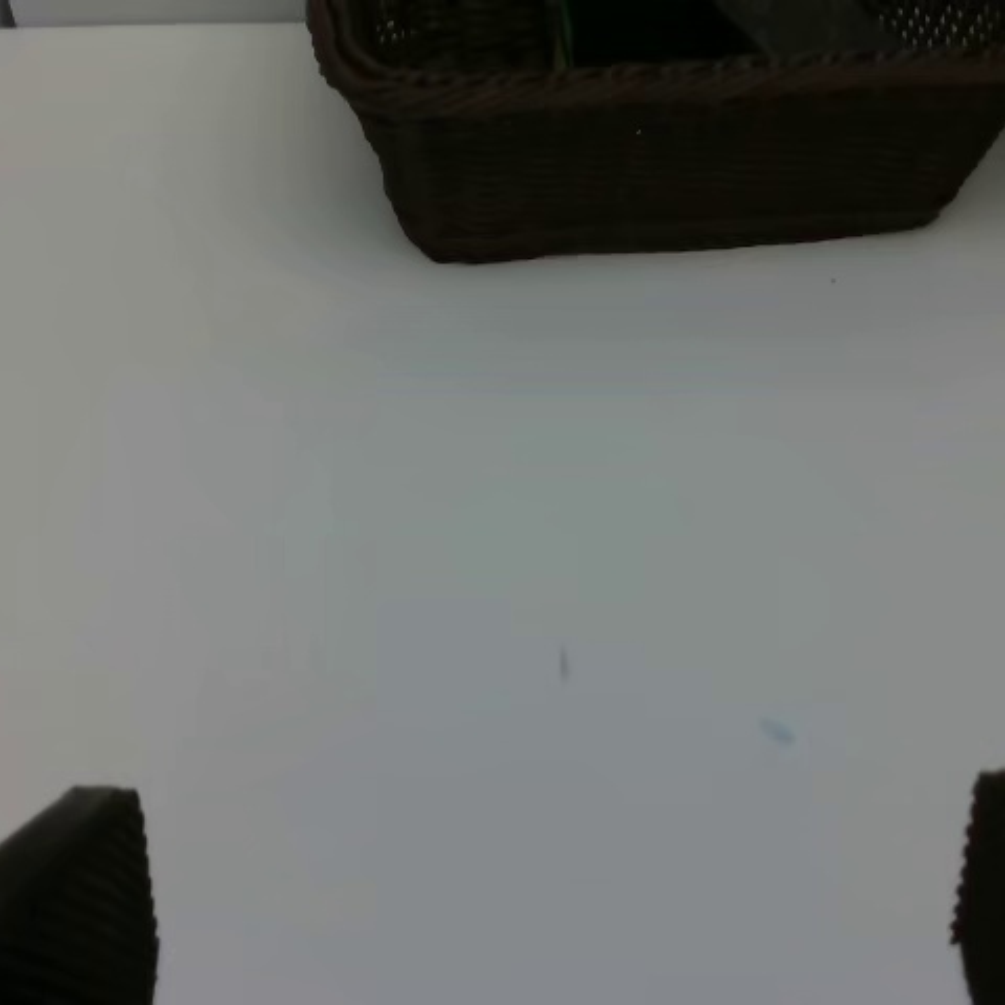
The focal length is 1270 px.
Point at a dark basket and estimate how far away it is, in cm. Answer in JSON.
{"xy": [681, 126], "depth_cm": 47.5}
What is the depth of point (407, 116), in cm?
44.2
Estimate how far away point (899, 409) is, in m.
0.51
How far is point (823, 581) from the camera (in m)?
0.46
